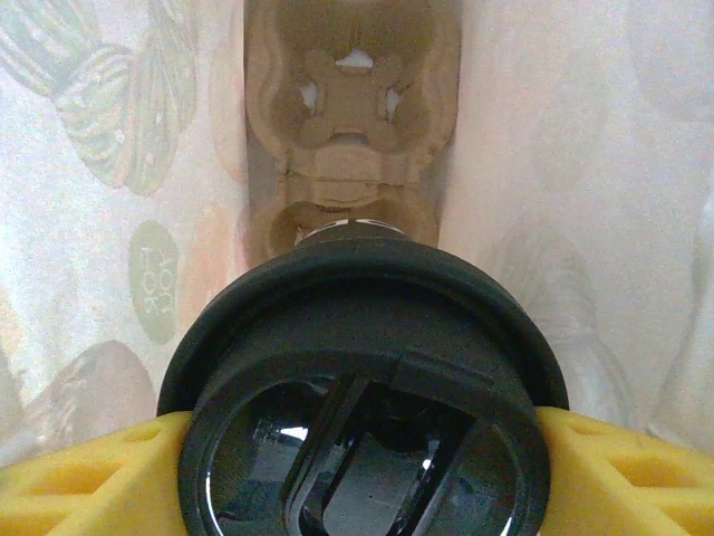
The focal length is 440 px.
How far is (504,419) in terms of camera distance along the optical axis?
6.9cm

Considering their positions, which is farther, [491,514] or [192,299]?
[192,299]

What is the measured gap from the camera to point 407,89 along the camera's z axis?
23.0 centimetres

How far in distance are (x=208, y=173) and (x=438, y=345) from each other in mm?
140

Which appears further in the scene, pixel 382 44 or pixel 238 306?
pixel 382 44

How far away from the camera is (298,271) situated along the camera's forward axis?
7.8 centimetres

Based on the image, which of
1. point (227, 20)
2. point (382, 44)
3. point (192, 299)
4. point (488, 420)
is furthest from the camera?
point (382, 44)

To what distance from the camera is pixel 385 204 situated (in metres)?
0.226

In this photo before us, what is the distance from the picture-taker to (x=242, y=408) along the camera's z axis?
7.3 centimetres

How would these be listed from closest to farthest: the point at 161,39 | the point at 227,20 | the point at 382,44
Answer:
the point at 161,39 → the point at 227,20 → the point at 382,44

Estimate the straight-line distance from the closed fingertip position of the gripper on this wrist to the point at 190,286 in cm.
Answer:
9.5

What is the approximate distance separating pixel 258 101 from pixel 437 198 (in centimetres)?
10.8

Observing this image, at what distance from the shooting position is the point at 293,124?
22.5 centimetres

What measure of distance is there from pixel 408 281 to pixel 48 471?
0.066 metres

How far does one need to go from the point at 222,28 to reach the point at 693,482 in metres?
0.207

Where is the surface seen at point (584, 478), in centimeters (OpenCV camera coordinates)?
(3.5, 3.2, 6.7)

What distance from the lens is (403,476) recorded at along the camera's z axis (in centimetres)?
7.7

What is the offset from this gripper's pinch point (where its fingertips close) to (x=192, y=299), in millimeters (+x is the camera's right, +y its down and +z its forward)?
(-62, -24, 68)

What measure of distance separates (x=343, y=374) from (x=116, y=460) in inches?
1.59

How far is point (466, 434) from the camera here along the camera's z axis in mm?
73

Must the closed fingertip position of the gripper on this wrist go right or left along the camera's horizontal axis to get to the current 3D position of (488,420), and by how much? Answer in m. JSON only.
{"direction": "right", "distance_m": 0.020}

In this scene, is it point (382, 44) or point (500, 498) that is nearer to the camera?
point (500, 498)

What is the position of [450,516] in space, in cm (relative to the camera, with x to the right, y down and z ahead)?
(1.7, 4.6, 8.0)

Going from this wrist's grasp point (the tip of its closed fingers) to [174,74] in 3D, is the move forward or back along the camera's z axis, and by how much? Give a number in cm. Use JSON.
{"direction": "forward", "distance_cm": 5.2}

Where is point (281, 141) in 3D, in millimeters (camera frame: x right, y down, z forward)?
(-38, -63, 214)

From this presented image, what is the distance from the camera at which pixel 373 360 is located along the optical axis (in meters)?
0.065

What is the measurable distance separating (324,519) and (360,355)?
0.037 meters
